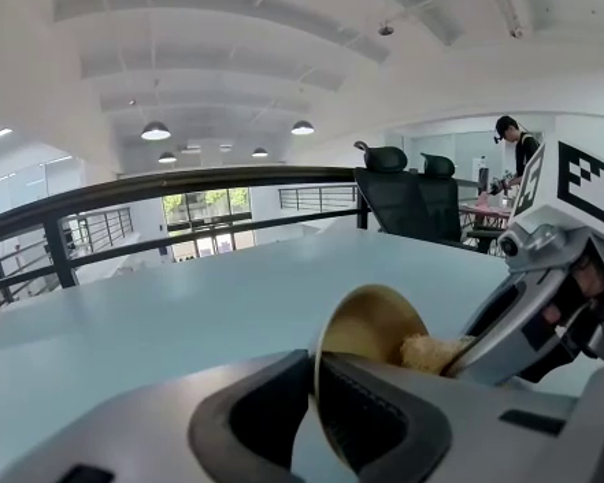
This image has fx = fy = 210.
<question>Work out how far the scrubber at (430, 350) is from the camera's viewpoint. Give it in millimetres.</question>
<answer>approx. 114 millimetres</answer>
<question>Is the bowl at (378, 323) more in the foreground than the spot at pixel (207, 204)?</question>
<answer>yes</answer>
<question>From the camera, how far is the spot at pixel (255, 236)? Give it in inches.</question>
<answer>approx. 244.2 inches</answer>
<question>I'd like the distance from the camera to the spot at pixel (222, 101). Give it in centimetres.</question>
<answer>approx. 438.3 centimetres</answer>
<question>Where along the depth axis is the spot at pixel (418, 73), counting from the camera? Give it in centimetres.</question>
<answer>approx. 298.7 centimetres</answer>
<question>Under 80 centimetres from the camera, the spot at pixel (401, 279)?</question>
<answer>yes</answer>
